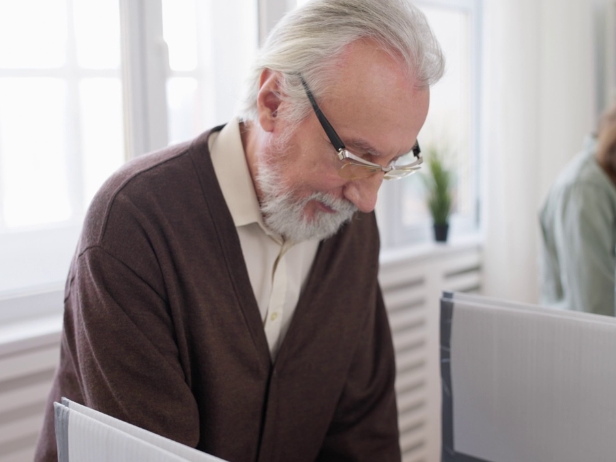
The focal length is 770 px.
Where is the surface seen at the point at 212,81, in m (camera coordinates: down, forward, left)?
(-0.48, 2.45, 0.30)

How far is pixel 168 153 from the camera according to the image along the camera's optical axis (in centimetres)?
128

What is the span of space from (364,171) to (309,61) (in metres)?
0.19

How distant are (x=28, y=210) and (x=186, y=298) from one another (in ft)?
3.45

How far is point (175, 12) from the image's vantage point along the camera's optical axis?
7.52ft

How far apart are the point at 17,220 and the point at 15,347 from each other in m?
0.39

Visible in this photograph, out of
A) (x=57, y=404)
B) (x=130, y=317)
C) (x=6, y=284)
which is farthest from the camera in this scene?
(x=6, y=284)

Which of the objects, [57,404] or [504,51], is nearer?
[57,404]

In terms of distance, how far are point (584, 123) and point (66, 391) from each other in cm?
267

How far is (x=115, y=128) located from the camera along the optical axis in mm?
2203

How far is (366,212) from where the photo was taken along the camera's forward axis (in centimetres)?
140

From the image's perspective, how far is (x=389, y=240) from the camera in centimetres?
312

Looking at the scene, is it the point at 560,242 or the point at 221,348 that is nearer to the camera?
the point at 221,348

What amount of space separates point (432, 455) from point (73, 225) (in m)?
1.82

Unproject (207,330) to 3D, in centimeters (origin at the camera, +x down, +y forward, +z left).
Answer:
(15, 118, 15)

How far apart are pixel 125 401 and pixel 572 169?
5.49ft

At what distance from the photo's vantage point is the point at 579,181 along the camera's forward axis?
2.24 m

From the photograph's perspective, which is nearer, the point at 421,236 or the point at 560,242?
the point at 560,242

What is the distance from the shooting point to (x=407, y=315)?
9.65 feet

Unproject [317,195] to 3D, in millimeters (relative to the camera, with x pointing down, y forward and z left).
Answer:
(-57, 1245, -16)

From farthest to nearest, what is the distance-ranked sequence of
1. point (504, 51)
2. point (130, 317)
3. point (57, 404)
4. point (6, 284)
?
point (504, 51), point (6, 284), point (130, 317), point (57, 404)

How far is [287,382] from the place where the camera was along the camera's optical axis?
4.29 ft

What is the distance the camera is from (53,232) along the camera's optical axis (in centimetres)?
212
